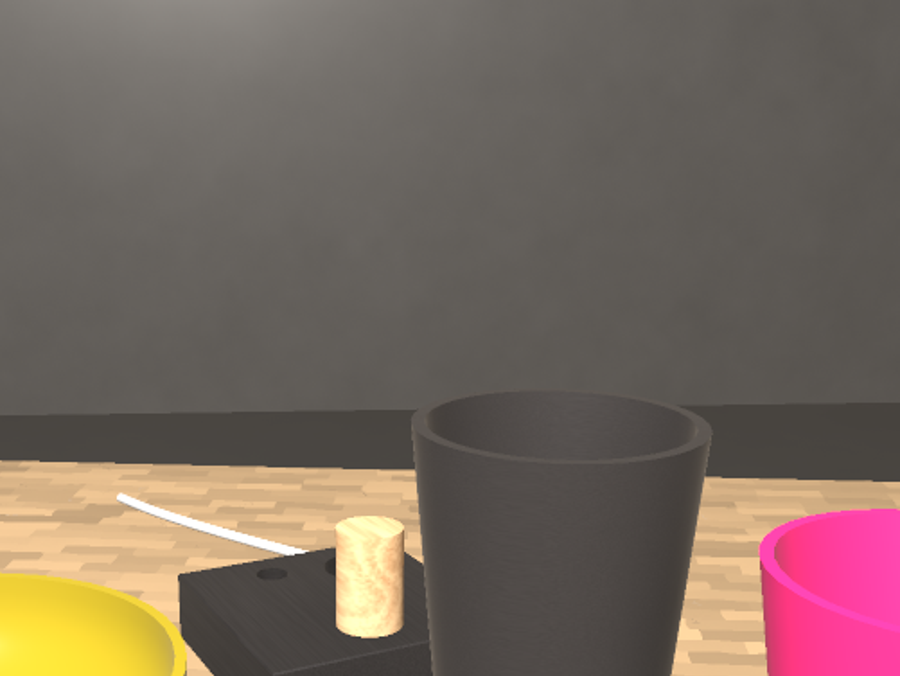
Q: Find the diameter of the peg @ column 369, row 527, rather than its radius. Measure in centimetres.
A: 2.0 cm.
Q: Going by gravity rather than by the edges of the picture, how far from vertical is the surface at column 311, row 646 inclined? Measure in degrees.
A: 90 degrees.
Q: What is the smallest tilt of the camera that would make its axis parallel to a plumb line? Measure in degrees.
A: 79 degrees.
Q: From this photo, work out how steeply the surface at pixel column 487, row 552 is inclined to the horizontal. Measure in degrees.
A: 85 degrees.
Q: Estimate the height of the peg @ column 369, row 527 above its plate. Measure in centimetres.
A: 3.1 cm.
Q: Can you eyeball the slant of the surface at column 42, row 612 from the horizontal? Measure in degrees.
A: 77 degrees.
